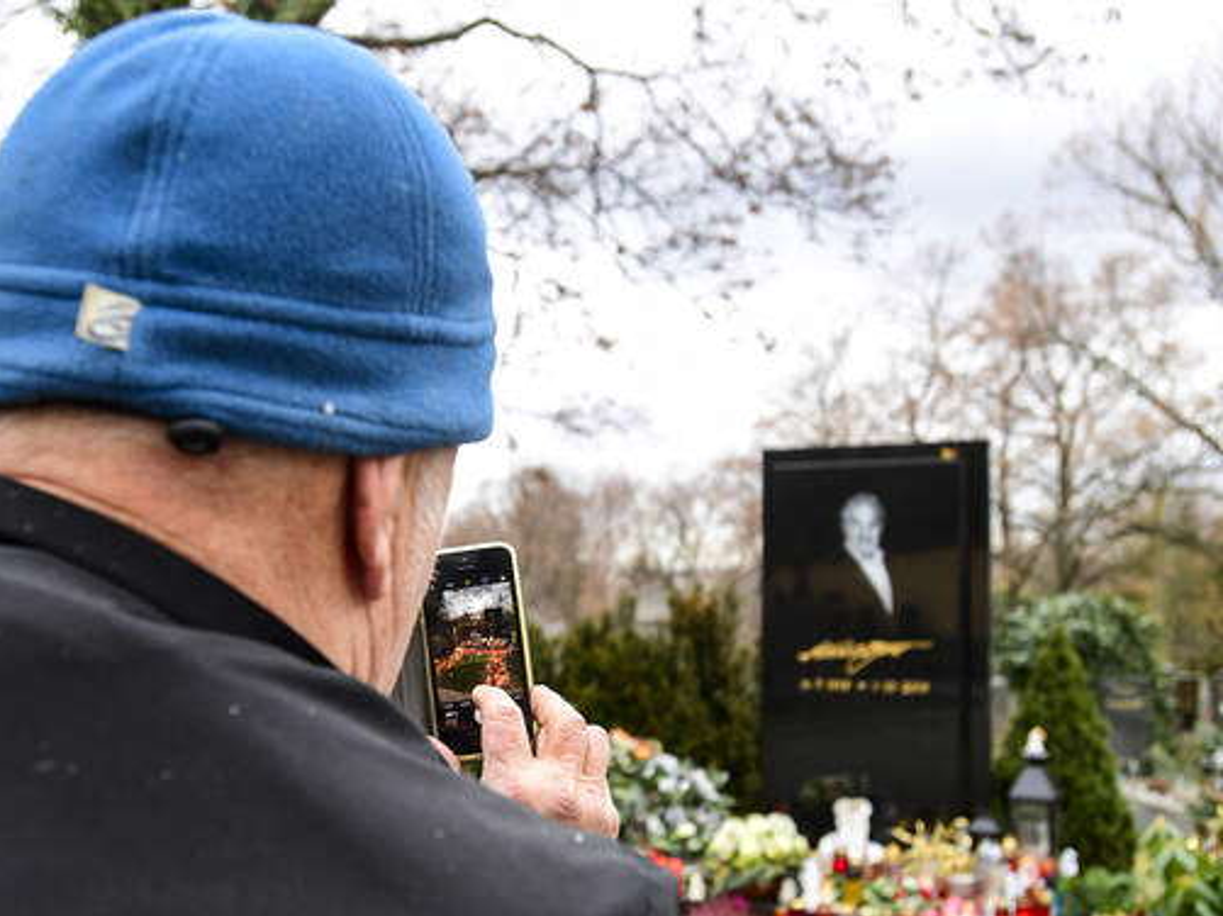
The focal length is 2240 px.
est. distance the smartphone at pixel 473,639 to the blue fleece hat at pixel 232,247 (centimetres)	49
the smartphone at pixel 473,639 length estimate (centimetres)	13
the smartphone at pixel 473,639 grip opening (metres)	0.06
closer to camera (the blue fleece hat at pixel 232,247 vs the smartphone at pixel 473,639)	blue fleece hat
